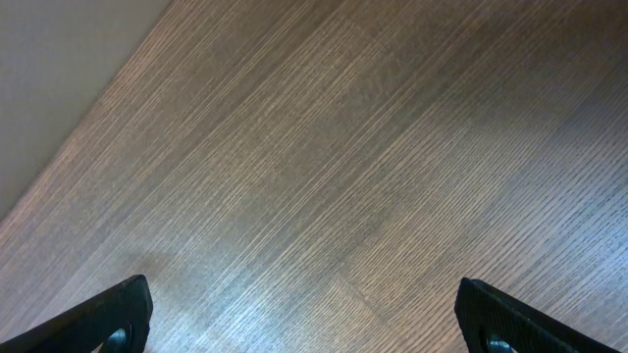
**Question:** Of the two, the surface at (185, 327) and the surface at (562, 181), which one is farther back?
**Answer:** the surface at (185, 327)

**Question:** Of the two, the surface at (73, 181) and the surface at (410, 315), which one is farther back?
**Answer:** the surface at (73, 181)

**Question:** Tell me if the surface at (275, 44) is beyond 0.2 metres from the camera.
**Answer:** yes

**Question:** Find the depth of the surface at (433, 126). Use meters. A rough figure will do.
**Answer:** 0.26 metres

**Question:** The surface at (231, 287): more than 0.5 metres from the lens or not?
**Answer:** no

